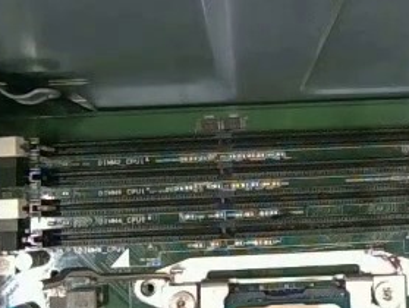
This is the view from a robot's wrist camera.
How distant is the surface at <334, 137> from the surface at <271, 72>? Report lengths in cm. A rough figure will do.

I'd say 5cm.

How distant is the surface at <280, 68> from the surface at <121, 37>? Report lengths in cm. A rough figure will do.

I'd say 5cm.

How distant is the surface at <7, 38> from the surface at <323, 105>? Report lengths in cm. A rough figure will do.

I'd say 11cm.

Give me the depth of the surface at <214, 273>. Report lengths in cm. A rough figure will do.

Maybe 20cm.

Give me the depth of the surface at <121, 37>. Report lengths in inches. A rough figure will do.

Somewhere near 6in.

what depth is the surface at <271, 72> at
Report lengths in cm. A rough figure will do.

Looks like 17cm.

